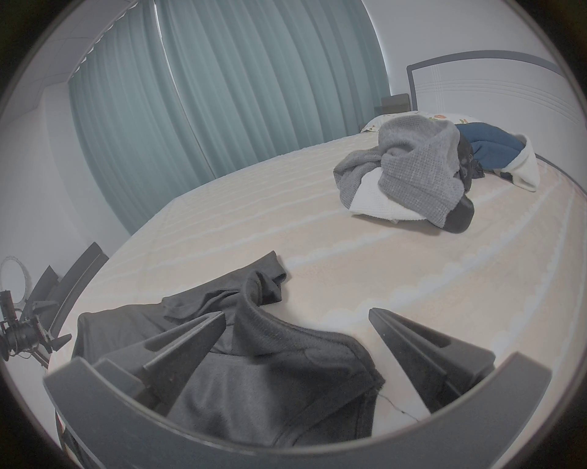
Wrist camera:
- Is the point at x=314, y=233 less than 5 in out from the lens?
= Nope
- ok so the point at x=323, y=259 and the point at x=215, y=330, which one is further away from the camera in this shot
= point at x=323, y=259
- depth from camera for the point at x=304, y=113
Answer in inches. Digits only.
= 41.0
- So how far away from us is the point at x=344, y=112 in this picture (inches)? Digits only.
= 42.3
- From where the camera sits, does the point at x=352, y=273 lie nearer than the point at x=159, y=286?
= Yep
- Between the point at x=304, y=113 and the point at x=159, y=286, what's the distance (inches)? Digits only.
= 53.5
